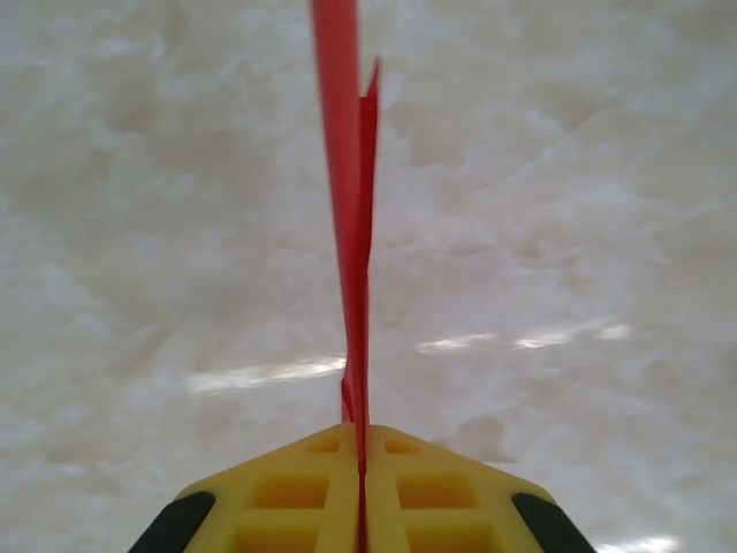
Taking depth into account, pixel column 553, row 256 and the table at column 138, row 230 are 0.235 meters apart.
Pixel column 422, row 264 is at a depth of 0.251 meters.
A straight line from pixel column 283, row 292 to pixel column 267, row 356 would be 0.037 meters long.
